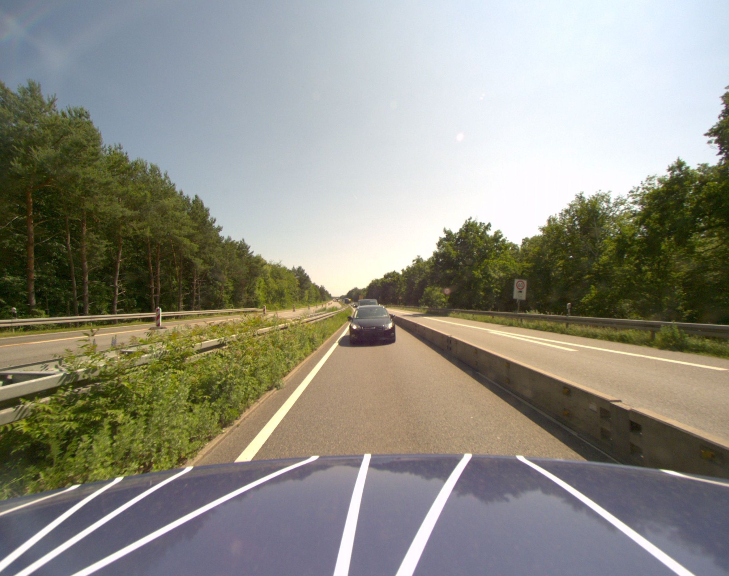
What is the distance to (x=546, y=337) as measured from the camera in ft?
41.5

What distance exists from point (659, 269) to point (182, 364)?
34.3 metres

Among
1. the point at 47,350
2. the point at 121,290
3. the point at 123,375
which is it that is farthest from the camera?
the point at 121,290

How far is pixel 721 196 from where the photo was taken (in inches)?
633

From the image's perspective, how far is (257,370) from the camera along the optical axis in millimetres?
4906

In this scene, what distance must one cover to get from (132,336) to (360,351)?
11.7 meters

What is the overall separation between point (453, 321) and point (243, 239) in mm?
42086

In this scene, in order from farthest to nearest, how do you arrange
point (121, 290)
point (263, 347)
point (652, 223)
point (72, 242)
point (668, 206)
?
point (121, 290) > point (652, 223) > point (72, 242) > point (668, 206) > point (263, 347)

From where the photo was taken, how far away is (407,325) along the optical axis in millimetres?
17718

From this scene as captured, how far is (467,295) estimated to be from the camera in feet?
110

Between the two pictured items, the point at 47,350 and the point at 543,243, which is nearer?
the point at 47,350

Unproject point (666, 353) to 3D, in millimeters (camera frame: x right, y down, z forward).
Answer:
(8759, 1908, 8404)

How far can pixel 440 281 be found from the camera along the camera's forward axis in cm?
4039

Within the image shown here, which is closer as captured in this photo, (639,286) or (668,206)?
(668,206)

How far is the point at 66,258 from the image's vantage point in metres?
26.0

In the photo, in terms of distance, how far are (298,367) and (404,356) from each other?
11.4 ft

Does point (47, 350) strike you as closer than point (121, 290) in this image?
Yes

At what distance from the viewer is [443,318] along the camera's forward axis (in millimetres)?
28514

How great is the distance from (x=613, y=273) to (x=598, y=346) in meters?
23.3

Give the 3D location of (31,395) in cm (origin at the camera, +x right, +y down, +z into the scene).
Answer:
(-310, 101, 275)

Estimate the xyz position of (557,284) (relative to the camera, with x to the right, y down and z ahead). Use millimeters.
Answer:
(19290, -323, 29553)

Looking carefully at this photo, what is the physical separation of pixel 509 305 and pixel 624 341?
95.0 ft

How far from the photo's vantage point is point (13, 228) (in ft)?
67.1
